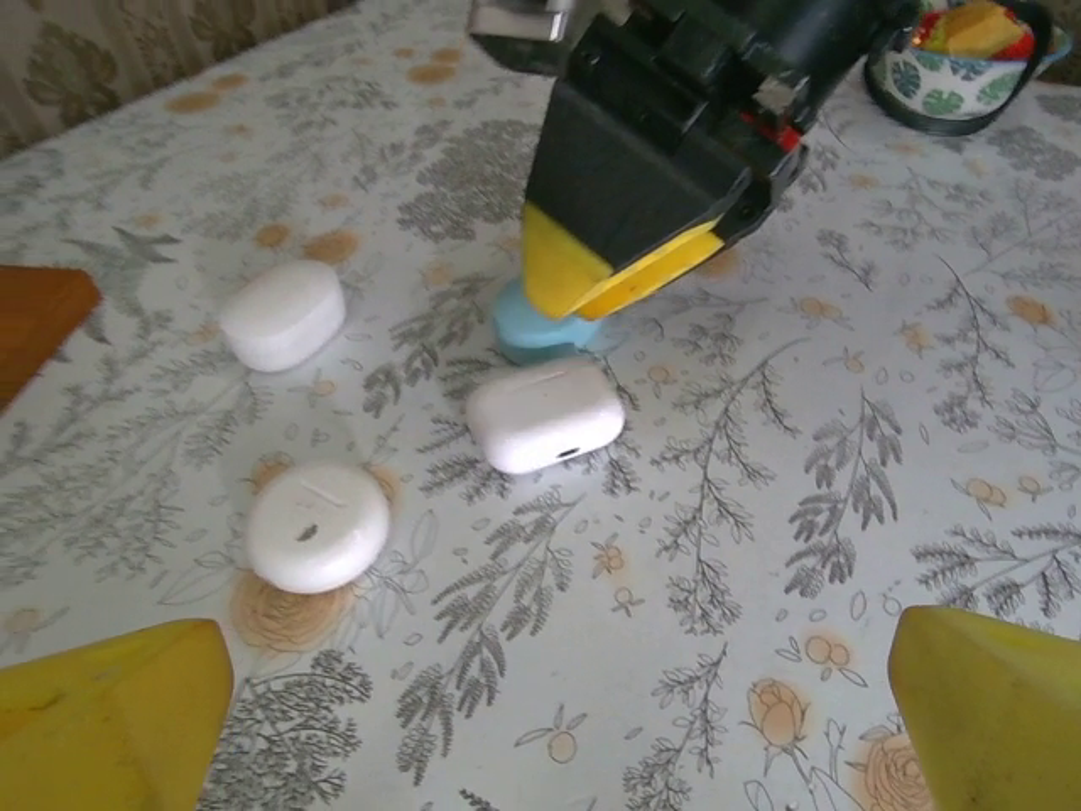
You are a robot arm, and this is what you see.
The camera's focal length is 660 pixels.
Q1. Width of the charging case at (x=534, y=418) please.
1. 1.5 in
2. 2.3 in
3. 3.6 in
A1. 2

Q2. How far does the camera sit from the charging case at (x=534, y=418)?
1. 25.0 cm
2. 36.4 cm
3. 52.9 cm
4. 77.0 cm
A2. 1

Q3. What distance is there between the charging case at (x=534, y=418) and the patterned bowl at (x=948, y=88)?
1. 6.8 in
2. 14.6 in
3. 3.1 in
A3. 2

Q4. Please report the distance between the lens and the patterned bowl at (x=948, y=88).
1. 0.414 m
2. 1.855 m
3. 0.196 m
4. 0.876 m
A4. 1

